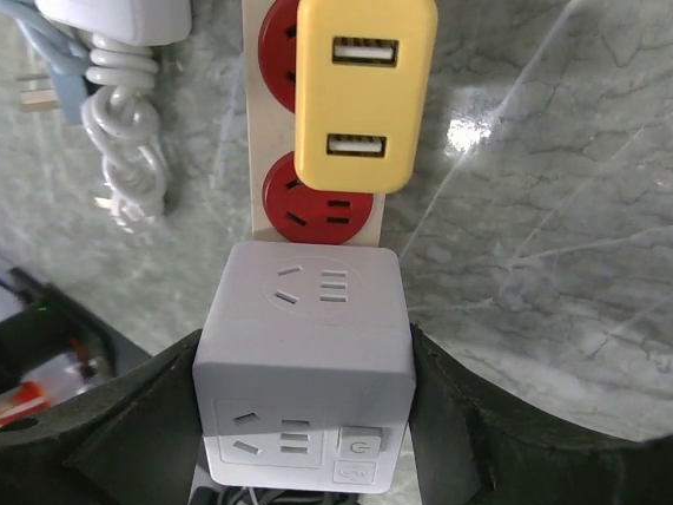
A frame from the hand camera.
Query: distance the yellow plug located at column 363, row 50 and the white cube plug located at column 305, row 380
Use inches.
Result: 3.1in
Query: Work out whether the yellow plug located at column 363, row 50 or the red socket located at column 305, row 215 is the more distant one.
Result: the red socket
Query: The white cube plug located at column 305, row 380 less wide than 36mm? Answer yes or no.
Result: no
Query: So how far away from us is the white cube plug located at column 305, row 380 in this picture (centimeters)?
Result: 12.0cm
